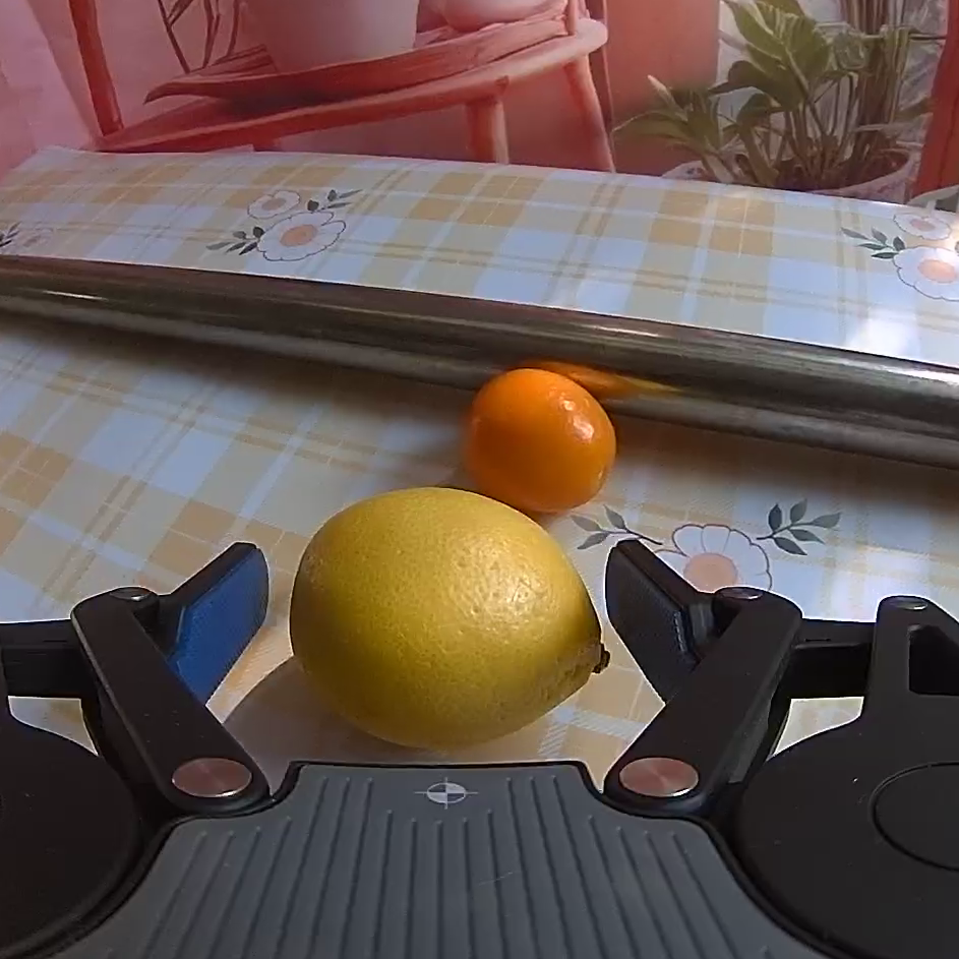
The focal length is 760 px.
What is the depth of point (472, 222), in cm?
31.7
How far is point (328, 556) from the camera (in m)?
0.143
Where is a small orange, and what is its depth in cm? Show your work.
Pixel: (540, 438)
Opposite edges: (470, 412), (608, 471)
Apparent size = √((608 - 470)² + (471 - 412)²) = 150 px
Actual size ≈ 3.8 cm
Distance from the camera = focal length × actual size / apparent size = 760 × 3.8 / 150 = 19.3 cm
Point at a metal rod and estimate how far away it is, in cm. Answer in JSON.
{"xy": [369, 334], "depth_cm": 23.5}
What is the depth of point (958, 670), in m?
0.068
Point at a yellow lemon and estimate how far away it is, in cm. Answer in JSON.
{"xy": [441, 617], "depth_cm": 13.1}
